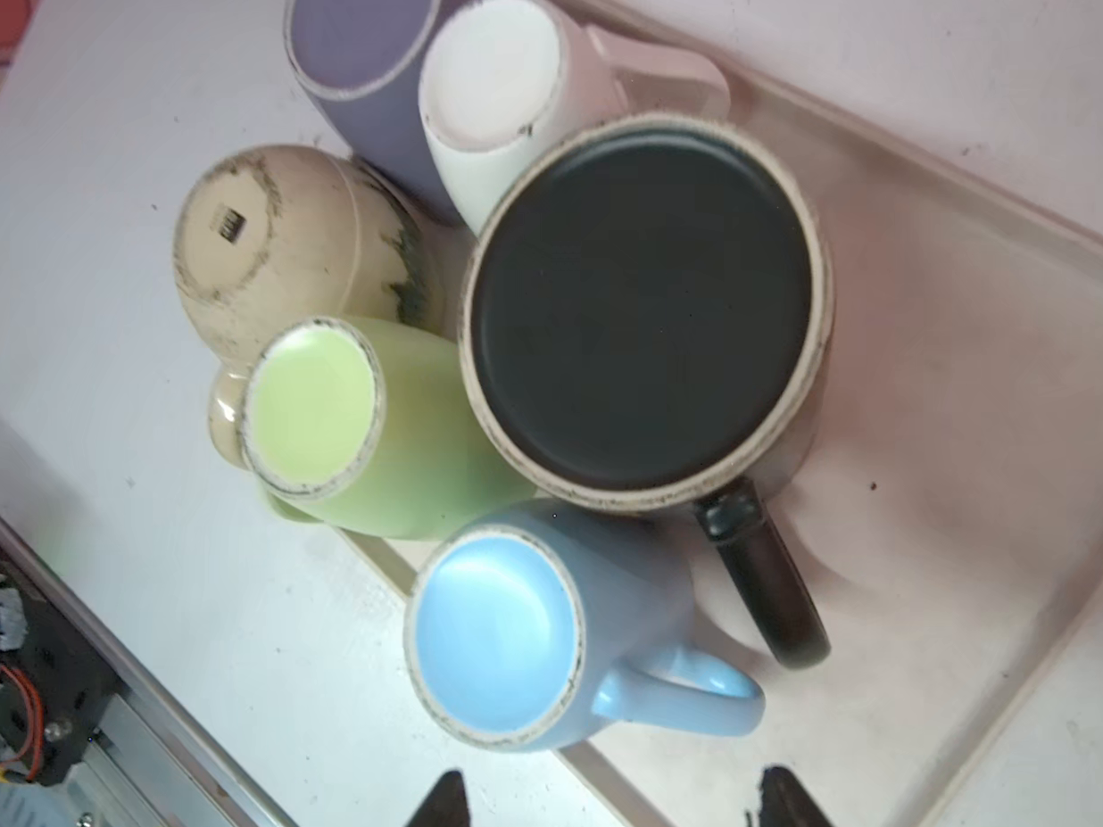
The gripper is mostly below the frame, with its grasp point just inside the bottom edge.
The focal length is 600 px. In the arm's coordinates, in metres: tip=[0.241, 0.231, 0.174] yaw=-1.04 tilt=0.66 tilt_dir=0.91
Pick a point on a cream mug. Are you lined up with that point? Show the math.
Cream mug: pixel (295, 236)
Going straight down, the gripper lands at: (677, 685)
Error right in the image: about -0.142 m
Error up in the image: about 0.148 m
Image right, in the arm's axes = (cos(yaw), sin(yaw)) = (cos(-1.04), sin(-1.04)) = (0.506, -0.862)
Image up, in the arm's axes = (-sin(yaw), cos(yaw)) = (0.862, 0.506)
Move = error right * image right + error up * image up = -0.142 * (0.506, -0.862) + 0.148 * (0.862, 0.506) = (0.056, 0.197) m
Target = tip + move = (0.241, 0.231) + (0.056, 0.197) = (0.297, 0.428) m
Distance to move = sqrt(0.056^2 + 0.197^2) = 0.205 m
Lined up (within 0.02 m)? 0.205 >= 0.02, so no
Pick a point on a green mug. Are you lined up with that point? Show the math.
Green mug: pixel (367, 445)
Going straight down, the gripper lands at: (677, 685)
Error right in the image: about -0.093 m
Error up in the image: about 0.067 m
Image right, in the arm's axes = (cos(yaw), sin(yaw)) = (cos(-1.04), sin(-1.04)) = (0.506, -0.862)
Image up, in the arm's axes = (-sin(yaw), cos(yaw)) = (0.862, 0.506)
Move = error right * image right + error up * image up = -0.093 * (0.506, -0.862) + 0.067 * (0.862, 0.506) = (0.011, 0.114) m
Target = tip + move = (0.241, 0.231) + (0.011, 0.114) = (0.252, 0.345) m
Distance to move = sqrt(0.011^2 + 0.114^2) = 0.115 m
Lined up (within 0.02 m)? 0.115 >= 0.02, so no
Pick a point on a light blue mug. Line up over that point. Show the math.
Light blue mug: pixel (551, 605)
Going straight down, the gripper lands at: (677, 685)
Error right in the image: about -0.030 m
Error up in the image: about 0.024 m
Image right, in the arm's axes = (cos(yaw), sin(yaw)) = (cos(-1.04), sin(-1.04)) = (0.506, -0.862)
Image up, in the arm's axes = (-sin(yaw), cos(yaw)) = (0.862, 0.506)
Move = error right * image right + error up * image up = -0.030 * (0.506, -0.862) + 0.024 * (0.862, 0.506) = (0.006, 0.038) m
Target = tip + move = (0.241, 0.231) + (0.006, 0.038) = (0.247, 0.269) m
Distance to move = sqrt(0.006^2 + 0.038^2) = 0.038 m
Lined up before moving (within 0.02 m)? 0.038 >= 0.02, so no
